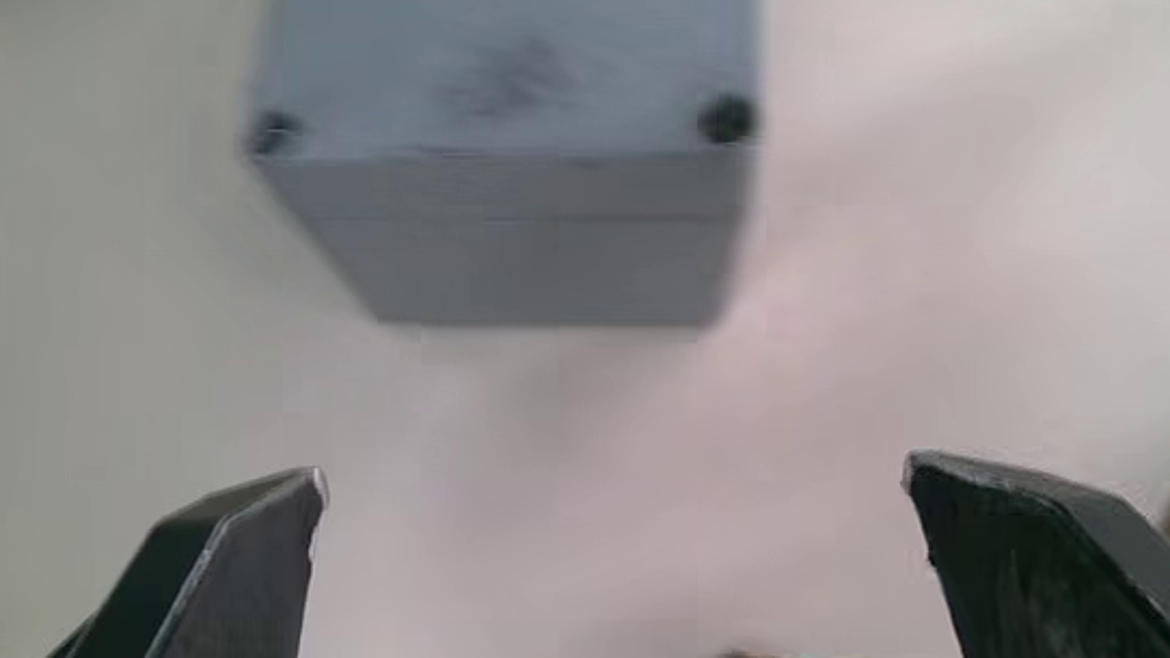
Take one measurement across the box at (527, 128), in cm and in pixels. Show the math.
True size ≈ 7.5 cm
Edge pixels: (249, 128), (756, 128)
Size in the image = 756 - 249 = 507 px
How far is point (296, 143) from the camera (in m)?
0.126
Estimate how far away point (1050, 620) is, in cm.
7.4
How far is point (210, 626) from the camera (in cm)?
6.9
